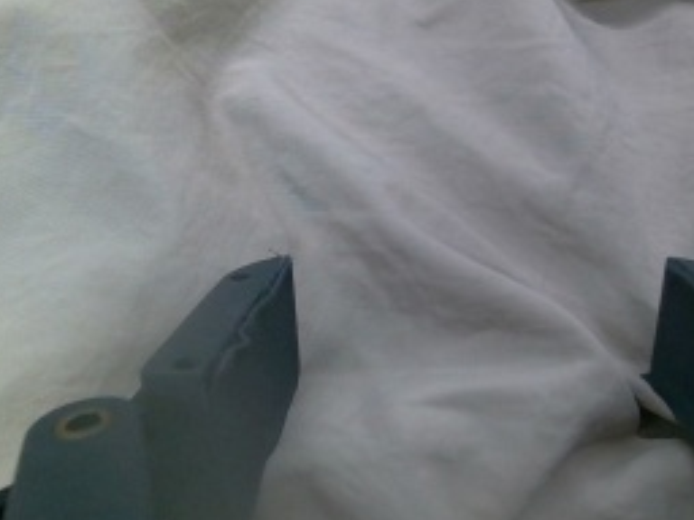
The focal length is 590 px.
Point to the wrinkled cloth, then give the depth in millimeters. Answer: (462, 348), 115 mm
